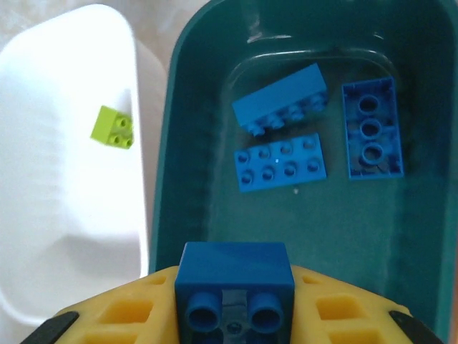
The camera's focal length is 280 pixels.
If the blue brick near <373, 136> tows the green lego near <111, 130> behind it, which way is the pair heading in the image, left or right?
right
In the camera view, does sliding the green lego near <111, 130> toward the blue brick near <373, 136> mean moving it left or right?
right
